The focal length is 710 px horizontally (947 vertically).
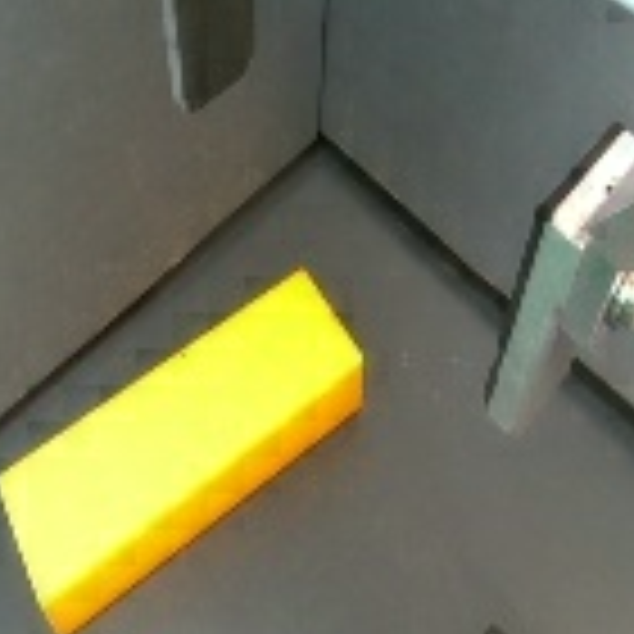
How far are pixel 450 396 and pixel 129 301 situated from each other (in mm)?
161

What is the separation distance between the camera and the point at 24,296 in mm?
324

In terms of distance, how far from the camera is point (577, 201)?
11.6cm

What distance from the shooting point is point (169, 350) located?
0.348m

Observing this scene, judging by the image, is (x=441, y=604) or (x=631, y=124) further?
(x=631, y=124)

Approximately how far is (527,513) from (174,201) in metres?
0.204

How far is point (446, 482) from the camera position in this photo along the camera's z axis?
31.6 centimetres

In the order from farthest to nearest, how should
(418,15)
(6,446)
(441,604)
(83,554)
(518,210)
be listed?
(418,15)
(518,210)
(6,446)
(441,604)
(83,554)

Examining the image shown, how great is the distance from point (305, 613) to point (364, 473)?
0.183 ft

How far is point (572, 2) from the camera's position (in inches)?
13.49

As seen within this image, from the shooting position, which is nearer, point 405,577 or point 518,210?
point 405,577

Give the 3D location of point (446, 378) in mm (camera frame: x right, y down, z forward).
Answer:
(62, 22, 343)

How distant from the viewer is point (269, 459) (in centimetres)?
30.5

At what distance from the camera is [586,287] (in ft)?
0.376

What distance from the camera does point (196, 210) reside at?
1.213 ft

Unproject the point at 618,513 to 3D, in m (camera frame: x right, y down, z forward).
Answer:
(0.132, 0.065, 0.310)

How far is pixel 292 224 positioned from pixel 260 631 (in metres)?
0.171
